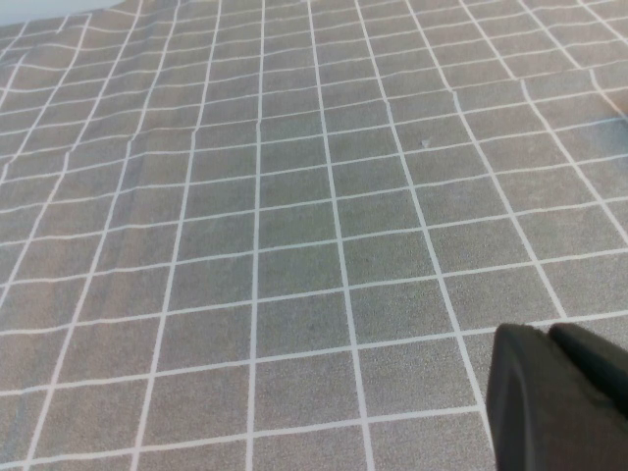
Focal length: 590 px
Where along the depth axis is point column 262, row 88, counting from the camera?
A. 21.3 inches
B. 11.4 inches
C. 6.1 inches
A
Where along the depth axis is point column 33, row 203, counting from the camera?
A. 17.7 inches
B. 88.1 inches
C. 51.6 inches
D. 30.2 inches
A
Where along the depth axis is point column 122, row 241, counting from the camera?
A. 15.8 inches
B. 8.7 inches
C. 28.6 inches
A
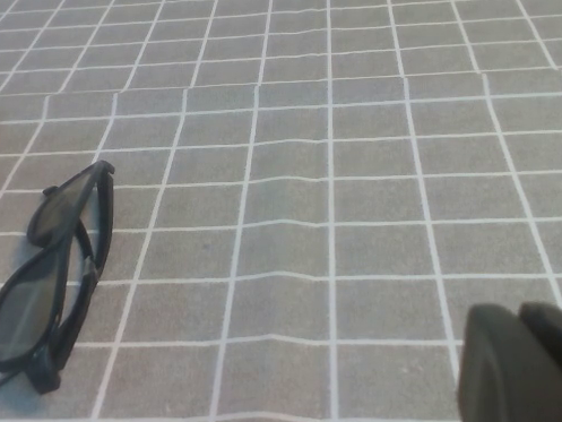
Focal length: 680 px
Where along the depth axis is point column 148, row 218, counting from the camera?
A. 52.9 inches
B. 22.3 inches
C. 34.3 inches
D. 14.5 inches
D
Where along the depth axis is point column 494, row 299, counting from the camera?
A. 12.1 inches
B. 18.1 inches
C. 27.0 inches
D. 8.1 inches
A
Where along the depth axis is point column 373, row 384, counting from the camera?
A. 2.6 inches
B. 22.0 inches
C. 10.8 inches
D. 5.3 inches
C
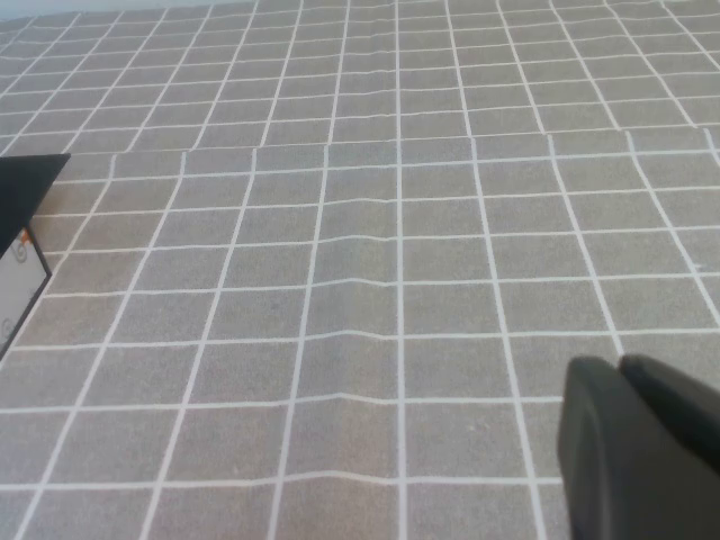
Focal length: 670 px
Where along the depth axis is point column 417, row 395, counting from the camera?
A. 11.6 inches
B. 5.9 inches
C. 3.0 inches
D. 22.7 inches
A
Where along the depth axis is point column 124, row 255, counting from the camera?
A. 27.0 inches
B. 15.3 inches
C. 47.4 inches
B
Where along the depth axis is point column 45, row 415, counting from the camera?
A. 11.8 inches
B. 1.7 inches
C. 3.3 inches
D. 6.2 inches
A
